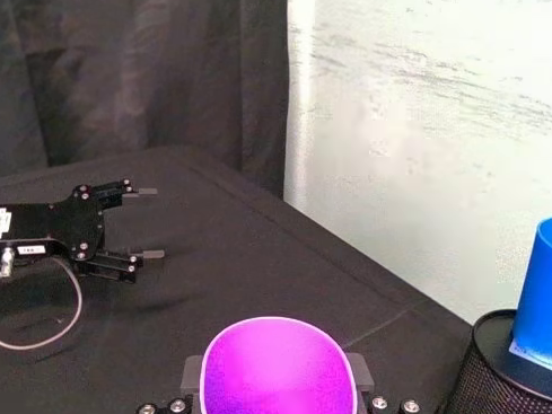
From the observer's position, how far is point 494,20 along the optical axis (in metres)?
0.647

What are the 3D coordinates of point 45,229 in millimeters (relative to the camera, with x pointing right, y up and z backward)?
(-197, -19, -365)

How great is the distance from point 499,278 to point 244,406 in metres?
0.672

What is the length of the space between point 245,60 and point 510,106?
1.541 feet

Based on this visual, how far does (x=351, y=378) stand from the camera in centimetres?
14.5

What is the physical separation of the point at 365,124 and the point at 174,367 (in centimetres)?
65.2

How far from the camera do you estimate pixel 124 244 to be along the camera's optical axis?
1.841ft

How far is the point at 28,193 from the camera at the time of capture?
0.675 meters

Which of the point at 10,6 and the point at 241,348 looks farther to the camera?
the point at 10,6

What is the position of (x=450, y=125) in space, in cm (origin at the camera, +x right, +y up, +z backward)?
(27.9, 13.0, -74.1)

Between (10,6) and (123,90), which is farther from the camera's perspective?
(123,90)

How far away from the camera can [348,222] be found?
1012 mm

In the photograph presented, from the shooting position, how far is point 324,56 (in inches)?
37.59

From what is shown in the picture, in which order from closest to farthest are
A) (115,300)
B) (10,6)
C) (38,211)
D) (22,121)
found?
(38,211) < (115,300) < (10,6) < (22,121)

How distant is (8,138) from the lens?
713 millimetres

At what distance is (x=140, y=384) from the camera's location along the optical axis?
37.0 cm

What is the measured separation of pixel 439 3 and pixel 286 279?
1.635 ft

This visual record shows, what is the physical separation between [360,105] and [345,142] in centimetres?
9.0

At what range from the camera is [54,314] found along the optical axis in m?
0.438

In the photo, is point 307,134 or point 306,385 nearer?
point 306,385

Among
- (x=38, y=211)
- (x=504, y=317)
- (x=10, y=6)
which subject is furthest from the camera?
(x=10, y=6)

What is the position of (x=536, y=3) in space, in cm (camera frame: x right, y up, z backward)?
(32.9, 25.7, -60.0)

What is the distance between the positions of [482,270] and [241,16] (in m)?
0.614
